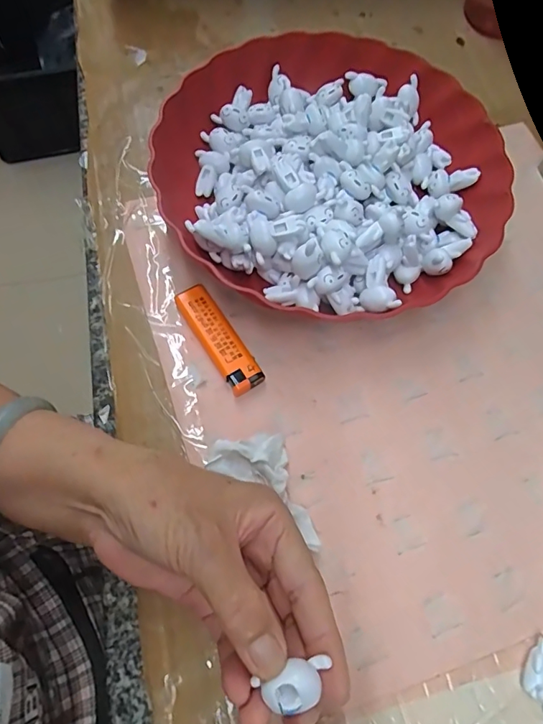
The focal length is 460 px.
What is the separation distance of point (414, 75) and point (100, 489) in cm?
37.7

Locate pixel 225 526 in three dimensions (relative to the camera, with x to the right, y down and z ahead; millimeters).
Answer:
(-20, 72, 202)

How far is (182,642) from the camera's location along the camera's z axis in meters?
0.245

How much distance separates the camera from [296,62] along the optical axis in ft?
1.241

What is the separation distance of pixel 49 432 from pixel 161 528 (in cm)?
8.4

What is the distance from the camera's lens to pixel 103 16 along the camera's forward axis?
0.443m

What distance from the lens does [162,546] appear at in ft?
0.637

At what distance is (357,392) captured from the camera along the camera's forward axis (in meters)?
0.307

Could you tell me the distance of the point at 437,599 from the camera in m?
0.262

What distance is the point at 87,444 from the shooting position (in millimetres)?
225

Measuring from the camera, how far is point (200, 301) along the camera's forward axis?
0.309 m

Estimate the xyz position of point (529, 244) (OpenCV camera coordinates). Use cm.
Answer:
(20.5, -9.3, 36.6)

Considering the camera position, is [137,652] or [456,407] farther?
[456,407]

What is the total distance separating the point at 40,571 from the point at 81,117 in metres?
0.356

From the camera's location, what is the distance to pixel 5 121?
3.967 feet

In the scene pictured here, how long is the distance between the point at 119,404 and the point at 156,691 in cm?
16.0

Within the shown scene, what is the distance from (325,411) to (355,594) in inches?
4.23

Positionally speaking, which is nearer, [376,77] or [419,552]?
[419,552]

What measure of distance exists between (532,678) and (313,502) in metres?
0.144

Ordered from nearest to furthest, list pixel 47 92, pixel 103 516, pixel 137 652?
pixel 103 516, pixel 137 652, pixel 47 92

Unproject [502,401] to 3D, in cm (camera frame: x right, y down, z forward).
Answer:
(15.6, 2.6, 31.0)

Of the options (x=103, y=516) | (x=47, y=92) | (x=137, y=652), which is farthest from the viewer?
(x=47, y=92)

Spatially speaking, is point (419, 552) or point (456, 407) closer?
point (419, 552)
